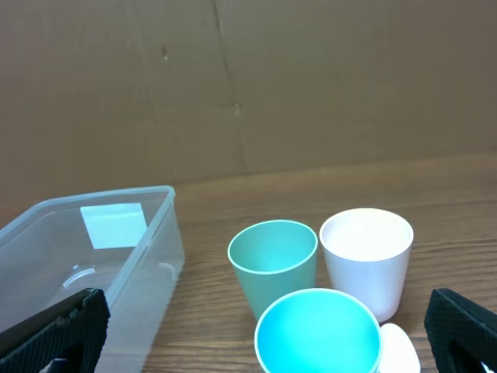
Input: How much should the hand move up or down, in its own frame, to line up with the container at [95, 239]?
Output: down: 0.171 metres
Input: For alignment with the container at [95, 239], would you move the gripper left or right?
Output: left
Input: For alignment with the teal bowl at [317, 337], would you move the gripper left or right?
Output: right
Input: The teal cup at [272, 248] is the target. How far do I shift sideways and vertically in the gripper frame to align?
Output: right: 0.009 metres, down: 0.123 metres
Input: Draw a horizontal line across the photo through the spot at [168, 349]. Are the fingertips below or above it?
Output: above
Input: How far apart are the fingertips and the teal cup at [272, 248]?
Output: 0.239 metres
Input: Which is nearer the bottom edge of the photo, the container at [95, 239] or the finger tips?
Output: the finger tips
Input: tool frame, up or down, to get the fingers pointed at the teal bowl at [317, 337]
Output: down
